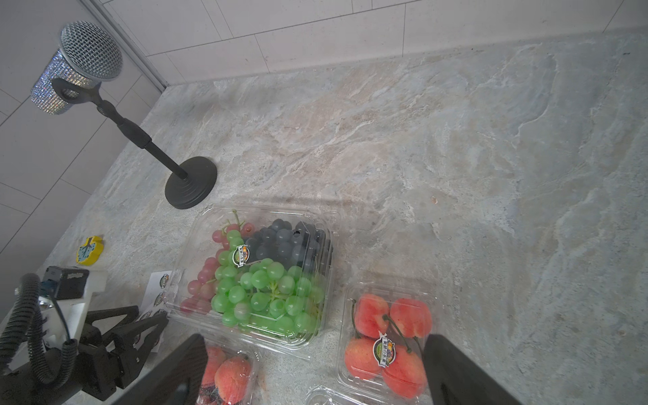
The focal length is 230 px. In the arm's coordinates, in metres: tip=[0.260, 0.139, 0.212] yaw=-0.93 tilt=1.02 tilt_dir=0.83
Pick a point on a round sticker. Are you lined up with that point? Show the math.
Round sticker: pixel (242, 255)
Going straight down, the gripper lands at: (361, 353)
Error right in the picture ≈ -0.122 m
Error up in the picture ≈ 0.091 m
Picture right, in the arm's axes = (cos(yaw), sin(yaw)) = (cos(-0.93), sin(-0.93)) = (0.598, -0.802)
Picture up, in the arm's axes = (-sin(yaw), cos(yaw)) = (0.802, 0.598)
Move = error right × picture right + error up × picture up = -0.122 × (0.598, -0.802) + 0.091 × (0.802, 0.598) = (0.000, 0.152) m
New position = tip + move = (0.260, 0.139) + (0.000, 0.152) = (0.260, 0.291) m
Length of the move = √(0.000² + 0.152²) = 0.152 m
Lined up (within 0.02 m)? 0.152 ≥ 0.02, so no
